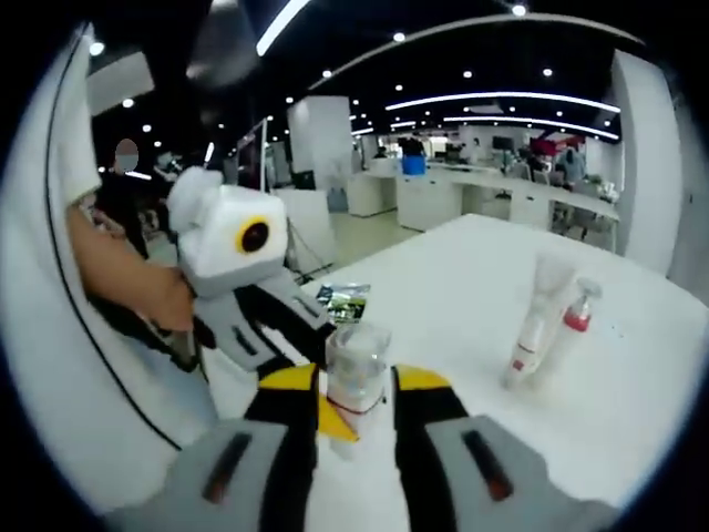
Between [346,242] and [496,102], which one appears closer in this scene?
[346,242]

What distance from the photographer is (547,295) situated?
0.651ft

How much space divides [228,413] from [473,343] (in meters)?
0.394

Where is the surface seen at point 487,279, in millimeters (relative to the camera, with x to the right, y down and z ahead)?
(317, 40, 494)

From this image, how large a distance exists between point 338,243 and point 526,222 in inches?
85.75

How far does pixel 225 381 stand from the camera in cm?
29.9

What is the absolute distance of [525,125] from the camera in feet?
12.519

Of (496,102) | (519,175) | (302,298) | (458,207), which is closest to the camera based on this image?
(302,298)

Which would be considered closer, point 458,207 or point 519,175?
point 458,207

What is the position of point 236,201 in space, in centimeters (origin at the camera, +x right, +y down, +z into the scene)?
(-7.0, -3.6, 12.0)

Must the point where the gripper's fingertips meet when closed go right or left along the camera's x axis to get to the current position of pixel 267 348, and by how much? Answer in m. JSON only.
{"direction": "left", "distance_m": 0.064}

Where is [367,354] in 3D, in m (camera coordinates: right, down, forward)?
(0.005, 0.041, 0.100)

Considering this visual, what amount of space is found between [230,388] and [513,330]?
48.5 centimetres

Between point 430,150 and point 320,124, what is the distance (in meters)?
2.734

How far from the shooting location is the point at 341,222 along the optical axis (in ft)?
12.354

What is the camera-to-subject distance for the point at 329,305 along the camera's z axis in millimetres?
476

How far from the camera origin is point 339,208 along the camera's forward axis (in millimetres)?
4333

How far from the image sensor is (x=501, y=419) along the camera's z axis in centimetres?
19.8

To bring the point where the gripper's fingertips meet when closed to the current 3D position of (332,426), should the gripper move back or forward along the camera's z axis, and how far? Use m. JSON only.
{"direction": "back", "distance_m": 0.024}

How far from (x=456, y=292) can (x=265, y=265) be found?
0.427 meters

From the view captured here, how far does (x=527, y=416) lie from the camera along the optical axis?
186mm

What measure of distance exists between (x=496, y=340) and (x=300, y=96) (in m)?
5.041

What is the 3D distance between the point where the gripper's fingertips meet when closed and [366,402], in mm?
29

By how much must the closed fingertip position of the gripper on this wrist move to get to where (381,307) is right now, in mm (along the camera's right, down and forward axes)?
(40, 33, 329)

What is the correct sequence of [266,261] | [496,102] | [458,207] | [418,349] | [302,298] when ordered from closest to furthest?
1. [266,261]
2. [302,298]
3. [418,349]
4. [458,207]
5. [496,102]

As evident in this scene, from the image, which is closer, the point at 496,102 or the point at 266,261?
the point at 266,261

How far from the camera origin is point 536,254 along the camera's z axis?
1.873 feet
